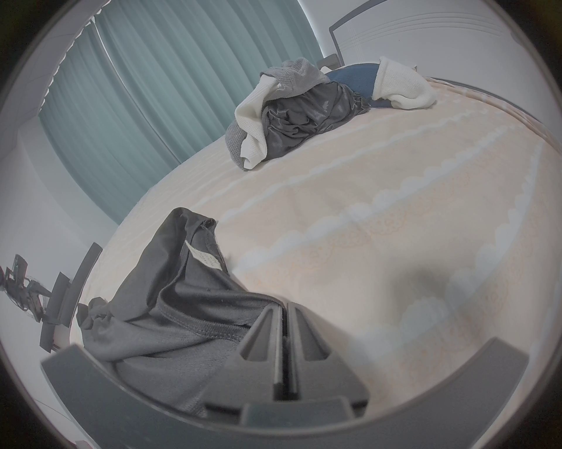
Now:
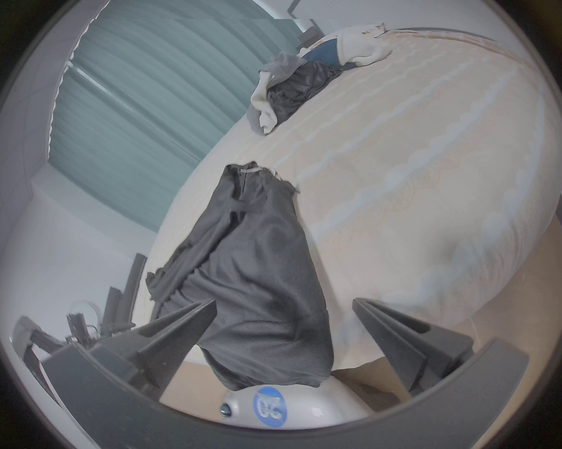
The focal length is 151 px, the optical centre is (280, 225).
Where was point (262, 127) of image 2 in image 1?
[242, 158]
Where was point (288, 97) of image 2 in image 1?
[293, 123]
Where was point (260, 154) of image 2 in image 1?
[224, 208]
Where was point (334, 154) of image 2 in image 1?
[377, 342]
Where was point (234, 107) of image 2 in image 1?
[231, 116]
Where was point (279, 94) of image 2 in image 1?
[280, 115]
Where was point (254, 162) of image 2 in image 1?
[210, 223]
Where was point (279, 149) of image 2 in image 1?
[254, 220]
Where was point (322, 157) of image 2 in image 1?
[345, 330]
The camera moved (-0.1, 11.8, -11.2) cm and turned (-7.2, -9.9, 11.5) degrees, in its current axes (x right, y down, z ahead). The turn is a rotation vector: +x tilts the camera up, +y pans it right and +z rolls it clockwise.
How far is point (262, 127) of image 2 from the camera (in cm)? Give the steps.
Match in image 1: (242, 158)
Lens distortion: too large to triangulate
Depth by eye ≈ 33.9 cm
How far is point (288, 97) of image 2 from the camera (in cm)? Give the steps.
Match in image 1: (293, 123)
Lens distortion: too large to triangulate
Depth by eye ≈ 29.3 cm
